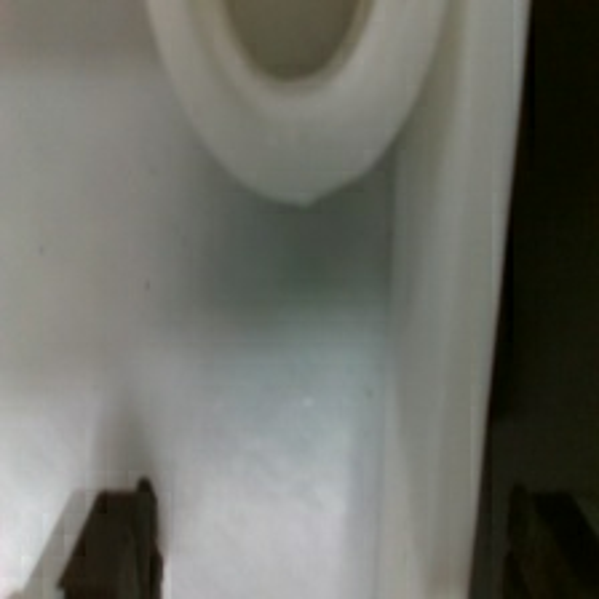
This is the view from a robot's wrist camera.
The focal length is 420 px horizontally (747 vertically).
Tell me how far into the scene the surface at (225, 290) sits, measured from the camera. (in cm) 8.5 cm
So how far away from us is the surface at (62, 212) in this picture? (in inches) 3.1 in
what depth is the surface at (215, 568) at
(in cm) 9.6 cm
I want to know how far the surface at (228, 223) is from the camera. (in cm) 8.2 cm
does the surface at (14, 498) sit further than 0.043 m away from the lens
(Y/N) Y
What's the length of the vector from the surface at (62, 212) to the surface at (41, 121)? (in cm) 1.0 cm
